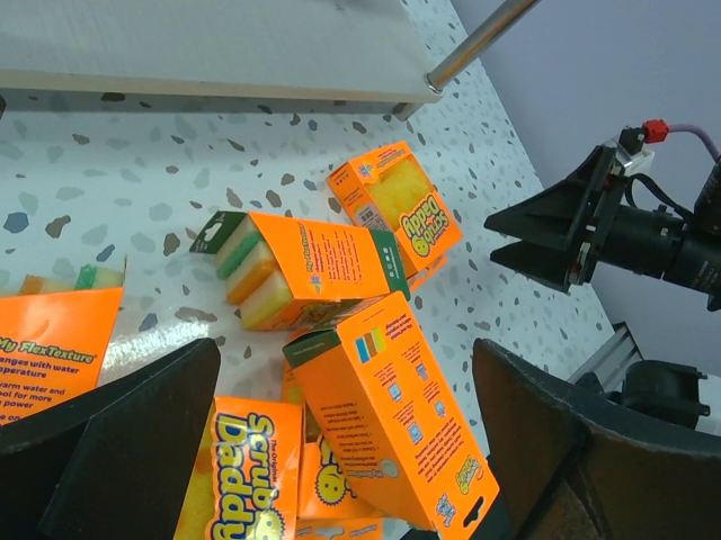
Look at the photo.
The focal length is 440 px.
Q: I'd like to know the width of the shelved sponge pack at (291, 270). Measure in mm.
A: About 88 mm.
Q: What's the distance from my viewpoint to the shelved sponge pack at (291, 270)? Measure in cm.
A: About 30.9 cm.
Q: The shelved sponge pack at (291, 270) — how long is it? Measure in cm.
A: About 15.2 cm.
